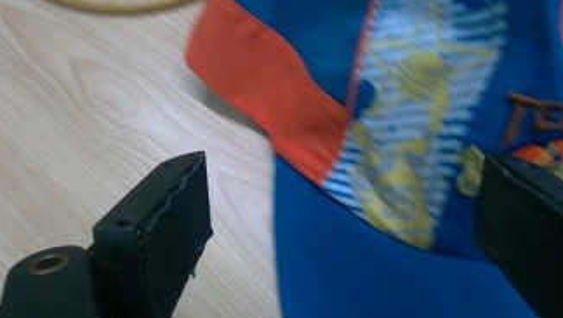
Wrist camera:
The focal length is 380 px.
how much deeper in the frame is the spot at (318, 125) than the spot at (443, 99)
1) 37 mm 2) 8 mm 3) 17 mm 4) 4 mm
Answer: 1
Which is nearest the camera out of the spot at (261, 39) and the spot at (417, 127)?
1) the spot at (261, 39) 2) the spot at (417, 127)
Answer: 2
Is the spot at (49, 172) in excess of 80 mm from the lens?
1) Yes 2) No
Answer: 1
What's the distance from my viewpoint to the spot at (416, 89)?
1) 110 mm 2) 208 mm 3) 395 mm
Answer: 1
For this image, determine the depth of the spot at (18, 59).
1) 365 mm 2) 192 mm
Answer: 2
